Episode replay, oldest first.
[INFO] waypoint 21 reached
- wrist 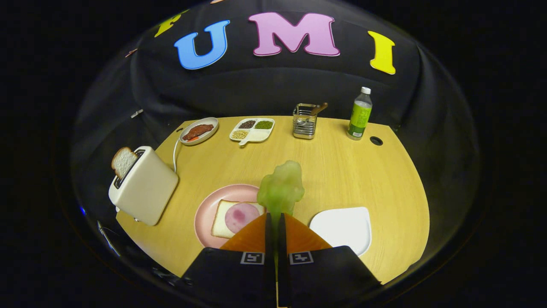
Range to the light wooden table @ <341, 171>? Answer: approximately 367 mm
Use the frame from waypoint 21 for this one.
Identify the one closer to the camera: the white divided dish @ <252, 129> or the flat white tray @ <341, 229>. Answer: the flat white tray
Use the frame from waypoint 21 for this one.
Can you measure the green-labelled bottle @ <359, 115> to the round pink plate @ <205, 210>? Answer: approximately 551 mm
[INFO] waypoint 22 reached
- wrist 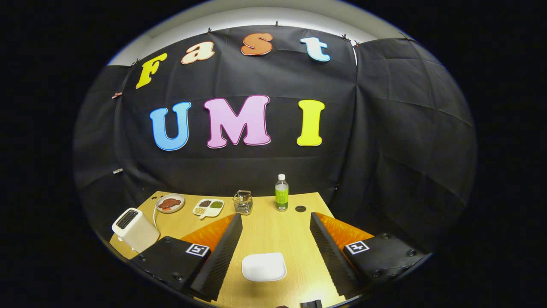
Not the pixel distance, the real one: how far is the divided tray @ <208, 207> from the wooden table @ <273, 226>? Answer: approximately 378 mm
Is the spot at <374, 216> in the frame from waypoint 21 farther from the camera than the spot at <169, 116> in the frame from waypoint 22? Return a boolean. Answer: false
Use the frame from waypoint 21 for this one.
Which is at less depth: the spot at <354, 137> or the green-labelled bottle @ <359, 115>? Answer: the green-labelled bottle @ <359, 115>
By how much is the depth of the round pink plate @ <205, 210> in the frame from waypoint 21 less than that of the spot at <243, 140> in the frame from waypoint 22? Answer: 492 mm
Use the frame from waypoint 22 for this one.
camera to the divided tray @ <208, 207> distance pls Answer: approximately 663 mm
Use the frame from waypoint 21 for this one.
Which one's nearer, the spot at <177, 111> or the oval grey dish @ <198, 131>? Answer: the oval grey dish @ <198, 131>
